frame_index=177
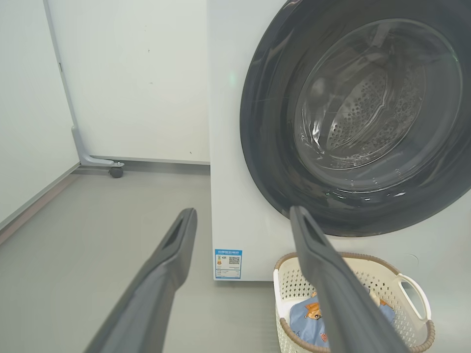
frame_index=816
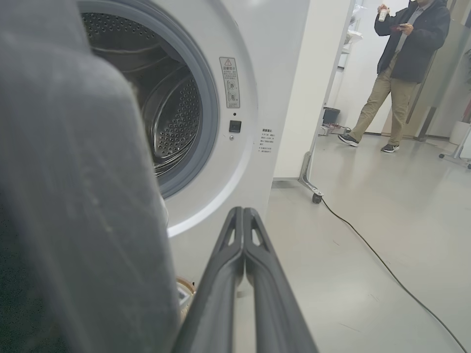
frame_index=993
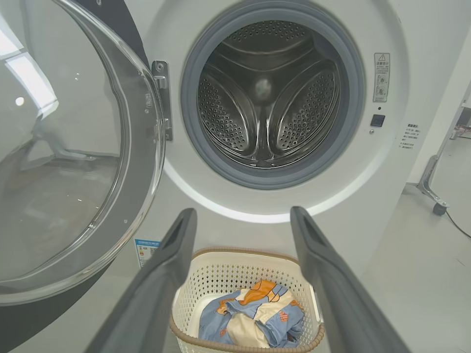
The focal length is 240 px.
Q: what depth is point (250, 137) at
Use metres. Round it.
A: Its depth is about 0.50m.
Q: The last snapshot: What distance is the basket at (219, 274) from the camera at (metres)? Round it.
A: About 0.57m from the camera.
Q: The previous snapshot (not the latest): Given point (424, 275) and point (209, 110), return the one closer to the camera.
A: Point (209, 110), I think.
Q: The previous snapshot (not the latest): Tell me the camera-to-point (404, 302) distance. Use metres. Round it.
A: That's 0.73m.
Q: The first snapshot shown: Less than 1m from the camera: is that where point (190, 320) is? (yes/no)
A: Yes
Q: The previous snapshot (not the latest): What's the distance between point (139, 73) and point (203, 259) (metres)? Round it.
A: Best guess: 0.37m.
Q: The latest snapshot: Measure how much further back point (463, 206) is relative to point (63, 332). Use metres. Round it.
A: Point (463, 206) is 0.63m farther back.
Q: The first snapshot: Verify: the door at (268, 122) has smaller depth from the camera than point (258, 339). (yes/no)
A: Yes
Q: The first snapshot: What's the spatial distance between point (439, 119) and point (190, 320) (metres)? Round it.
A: It's about 0.66m.
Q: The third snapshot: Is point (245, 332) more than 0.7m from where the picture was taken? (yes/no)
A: No
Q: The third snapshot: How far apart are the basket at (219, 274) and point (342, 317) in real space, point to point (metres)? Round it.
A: I'd say 0.55m.
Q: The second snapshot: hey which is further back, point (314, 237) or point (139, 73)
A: Point (314, 237) is the more distant one.
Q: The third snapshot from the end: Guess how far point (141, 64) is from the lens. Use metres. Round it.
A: It's 0.95m away.
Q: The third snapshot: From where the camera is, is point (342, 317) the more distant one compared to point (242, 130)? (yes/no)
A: No
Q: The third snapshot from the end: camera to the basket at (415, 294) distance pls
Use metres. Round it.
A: Approximately 0.47m.
